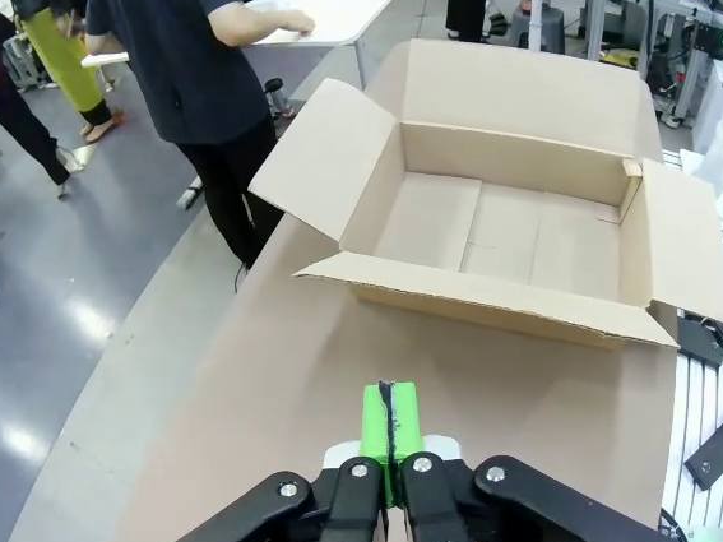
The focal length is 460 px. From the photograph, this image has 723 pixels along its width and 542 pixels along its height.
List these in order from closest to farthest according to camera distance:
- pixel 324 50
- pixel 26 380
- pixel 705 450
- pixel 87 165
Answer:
pixel 705 450
pixel 26 380
pixel 87 165
pixel 324 50

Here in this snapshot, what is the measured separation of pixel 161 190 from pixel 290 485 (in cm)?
237.7

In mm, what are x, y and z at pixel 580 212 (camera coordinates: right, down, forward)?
(327, -89, 634)

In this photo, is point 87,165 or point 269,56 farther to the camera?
point 269,56

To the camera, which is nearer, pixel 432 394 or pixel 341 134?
pixel 432 394

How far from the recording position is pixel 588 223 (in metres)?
0.620

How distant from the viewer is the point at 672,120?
1.984m

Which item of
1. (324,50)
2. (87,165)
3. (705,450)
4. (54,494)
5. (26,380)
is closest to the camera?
(705,450)

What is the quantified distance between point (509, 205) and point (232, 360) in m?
0.448

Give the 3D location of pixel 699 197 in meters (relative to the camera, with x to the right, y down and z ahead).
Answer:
(0.450, -0.101, 0.494)

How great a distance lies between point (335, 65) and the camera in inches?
102.46

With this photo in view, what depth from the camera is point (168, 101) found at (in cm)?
102.7

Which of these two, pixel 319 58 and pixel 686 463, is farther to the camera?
pixel 319 58

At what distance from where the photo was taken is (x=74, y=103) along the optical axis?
2377 mm

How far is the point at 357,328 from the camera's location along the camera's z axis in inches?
22.53

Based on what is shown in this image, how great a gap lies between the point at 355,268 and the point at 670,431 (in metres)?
0.412

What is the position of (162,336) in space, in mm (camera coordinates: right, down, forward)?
(-778, 252, 1682)

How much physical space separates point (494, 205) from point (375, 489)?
0.616 m

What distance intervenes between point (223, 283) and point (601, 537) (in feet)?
5.969

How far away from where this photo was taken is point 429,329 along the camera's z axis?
1.832ft

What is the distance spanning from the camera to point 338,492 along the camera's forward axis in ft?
0.307

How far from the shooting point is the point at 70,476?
1.364 m

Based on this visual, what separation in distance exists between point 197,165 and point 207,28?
54.1cm
